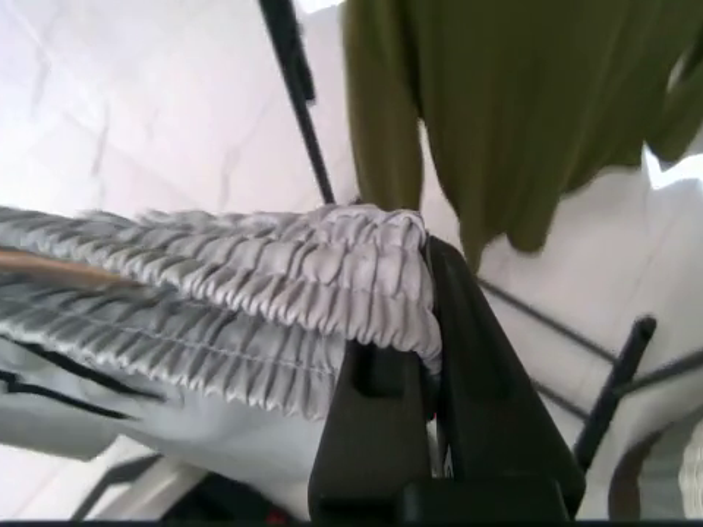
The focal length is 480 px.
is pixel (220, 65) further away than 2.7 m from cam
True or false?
false
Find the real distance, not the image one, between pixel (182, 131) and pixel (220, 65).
approximately 0.3 m
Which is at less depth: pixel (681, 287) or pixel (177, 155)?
pixel (681, 287)
